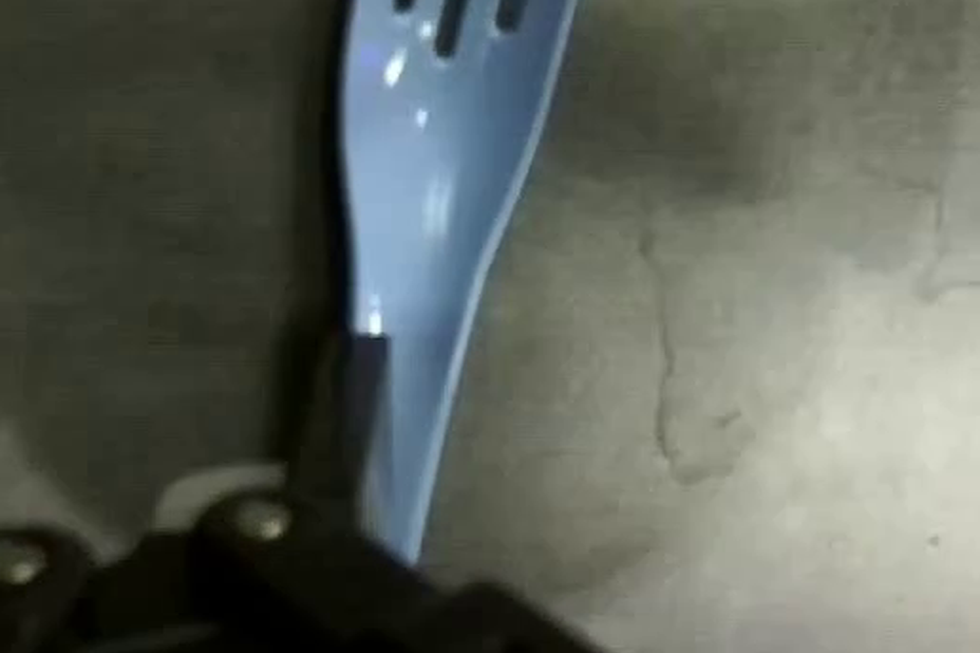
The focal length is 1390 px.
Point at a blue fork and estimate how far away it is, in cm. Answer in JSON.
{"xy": [458, 27], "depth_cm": 17.4}
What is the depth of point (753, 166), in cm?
19.2
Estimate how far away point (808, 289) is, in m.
0.200
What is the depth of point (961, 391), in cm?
21.2
